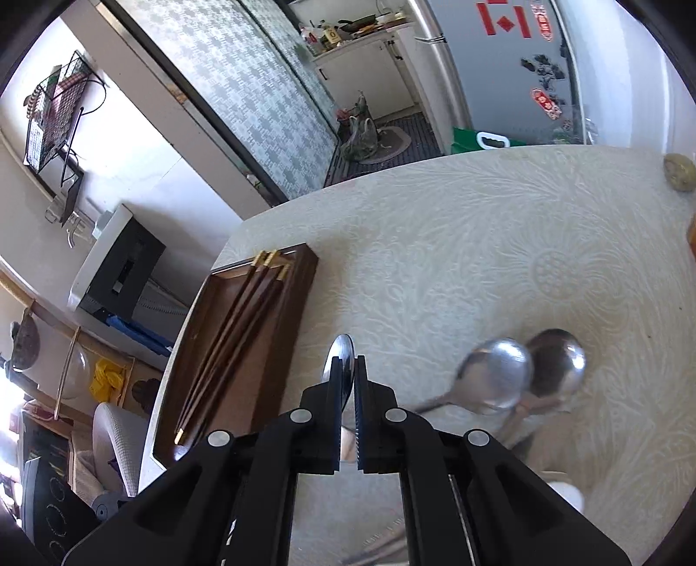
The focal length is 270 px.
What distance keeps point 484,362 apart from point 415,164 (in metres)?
0.27

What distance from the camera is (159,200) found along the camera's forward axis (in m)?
0.63

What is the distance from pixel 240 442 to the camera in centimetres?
7.2

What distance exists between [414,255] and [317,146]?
131.4cm

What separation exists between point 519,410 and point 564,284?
0.10m

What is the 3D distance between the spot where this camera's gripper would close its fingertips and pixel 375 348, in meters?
0.07

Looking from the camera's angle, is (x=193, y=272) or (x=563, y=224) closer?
(x=563, y=224)

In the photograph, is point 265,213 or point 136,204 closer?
point 265,213

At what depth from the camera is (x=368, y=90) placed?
1.51 meters

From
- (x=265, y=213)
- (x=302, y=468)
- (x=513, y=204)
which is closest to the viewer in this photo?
(x=302, y=468)

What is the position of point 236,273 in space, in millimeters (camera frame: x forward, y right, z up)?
(326, -143, 27)

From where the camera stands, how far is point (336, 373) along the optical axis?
4.33 inches

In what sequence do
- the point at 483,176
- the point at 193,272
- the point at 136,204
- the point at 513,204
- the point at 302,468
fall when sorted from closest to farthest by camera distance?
the point at 302,468
the point at 513,204
the point at 483,176
the point at 136,204
the point at 193,272

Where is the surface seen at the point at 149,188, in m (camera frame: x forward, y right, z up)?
(0.585, -0.585, 0.312)

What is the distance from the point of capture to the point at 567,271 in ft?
0.50

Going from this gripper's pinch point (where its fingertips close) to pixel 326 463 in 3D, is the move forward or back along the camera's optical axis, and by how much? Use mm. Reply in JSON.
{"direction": "back", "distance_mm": 62}

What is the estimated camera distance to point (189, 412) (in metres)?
0.23

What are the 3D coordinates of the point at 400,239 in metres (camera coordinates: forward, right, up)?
(0.248, 0.051, 0.051)

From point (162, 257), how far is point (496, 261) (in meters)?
1.12

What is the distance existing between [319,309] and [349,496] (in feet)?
0.54

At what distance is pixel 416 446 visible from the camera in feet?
0.22

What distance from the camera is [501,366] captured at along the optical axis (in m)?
0.13

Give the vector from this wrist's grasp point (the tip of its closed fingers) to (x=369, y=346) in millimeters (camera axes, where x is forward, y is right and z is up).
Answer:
(75, 16, -5)

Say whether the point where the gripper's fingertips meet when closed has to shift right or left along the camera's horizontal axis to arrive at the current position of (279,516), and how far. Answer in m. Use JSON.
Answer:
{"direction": "left", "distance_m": 0.016}

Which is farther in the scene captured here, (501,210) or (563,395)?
(501,210)

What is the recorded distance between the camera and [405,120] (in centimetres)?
163.0

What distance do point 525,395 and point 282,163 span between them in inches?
43.44
